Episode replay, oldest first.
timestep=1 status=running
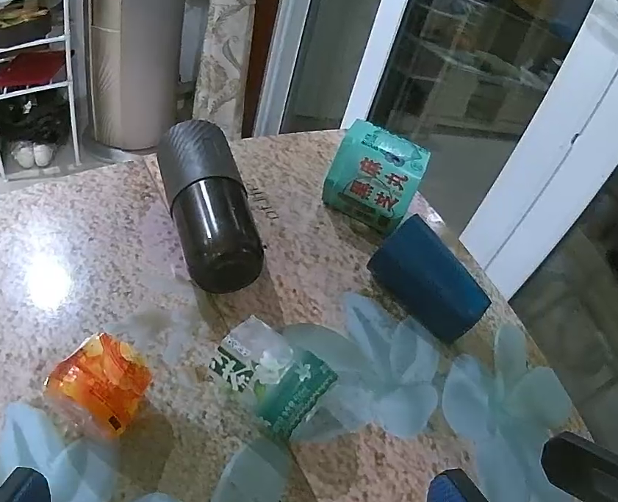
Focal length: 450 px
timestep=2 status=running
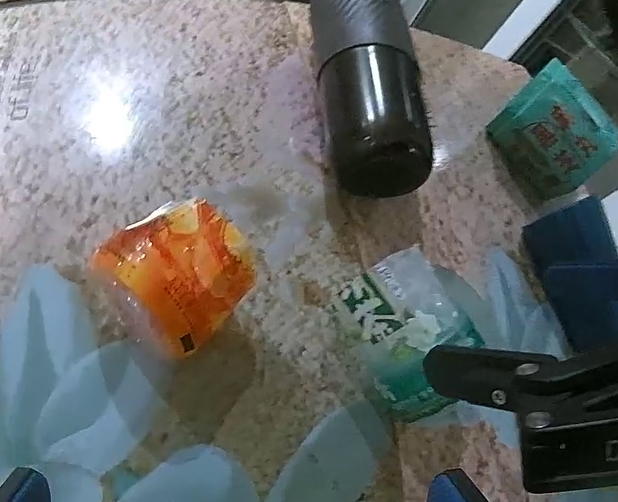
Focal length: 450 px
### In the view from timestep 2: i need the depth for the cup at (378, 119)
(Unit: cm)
26.2

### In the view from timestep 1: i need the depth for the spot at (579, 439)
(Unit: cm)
11.6

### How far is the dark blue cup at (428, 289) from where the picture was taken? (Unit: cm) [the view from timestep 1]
41.7

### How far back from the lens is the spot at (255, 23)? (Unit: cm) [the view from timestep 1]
146.3

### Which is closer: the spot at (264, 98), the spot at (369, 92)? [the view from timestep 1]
spot at (369, 92)

